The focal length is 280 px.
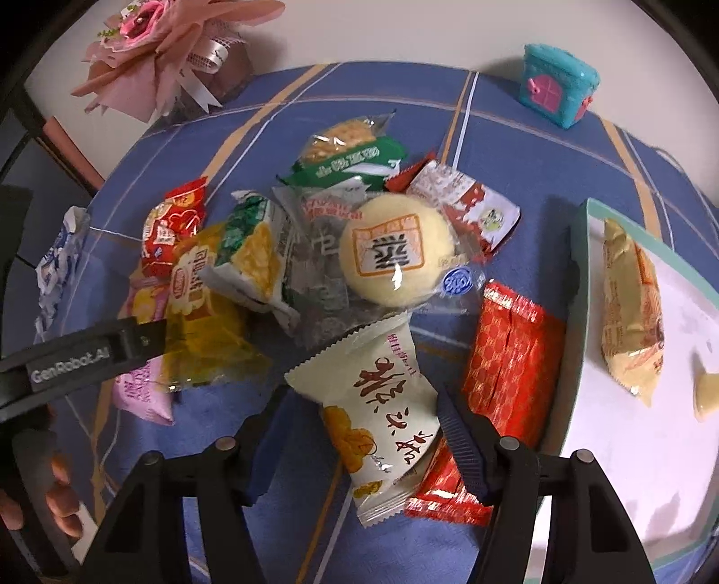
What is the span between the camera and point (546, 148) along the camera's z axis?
176 millimetres

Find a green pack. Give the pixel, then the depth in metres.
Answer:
(351, 162), 0.140 metres

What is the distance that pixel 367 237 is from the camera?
111 mm

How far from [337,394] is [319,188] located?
0.104 m

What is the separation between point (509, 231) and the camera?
136mm

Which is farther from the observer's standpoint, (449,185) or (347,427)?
(449,185)

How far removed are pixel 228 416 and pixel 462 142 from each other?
262mm

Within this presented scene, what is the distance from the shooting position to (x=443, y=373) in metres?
0.135

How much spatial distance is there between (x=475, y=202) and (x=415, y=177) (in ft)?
0.127

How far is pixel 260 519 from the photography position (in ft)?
0.389

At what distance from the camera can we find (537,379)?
11.6 centimetres

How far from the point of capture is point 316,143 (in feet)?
0.469

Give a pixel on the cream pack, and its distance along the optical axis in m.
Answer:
(382,413), 0.111 m

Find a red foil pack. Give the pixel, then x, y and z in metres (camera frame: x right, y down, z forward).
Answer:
(508, 369), at (0.069, 0.025, 0.118)

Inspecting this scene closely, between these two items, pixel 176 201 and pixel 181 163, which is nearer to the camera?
pixel 176 201

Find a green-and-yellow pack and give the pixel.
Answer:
[256,252]

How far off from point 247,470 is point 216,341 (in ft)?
0.254

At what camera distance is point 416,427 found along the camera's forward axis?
109 mm

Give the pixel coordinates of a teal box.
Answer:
(557, 86)

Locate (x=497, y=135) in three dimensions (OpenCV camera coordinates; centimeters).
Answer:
(11.9, -15.9, 18.5)

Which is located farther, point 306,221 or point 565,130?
point 565,130

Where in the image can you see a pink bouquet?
[166,50]

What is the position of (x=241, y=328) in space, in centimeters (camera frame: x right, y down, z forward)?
(-6.3, 0.6, 13.4)
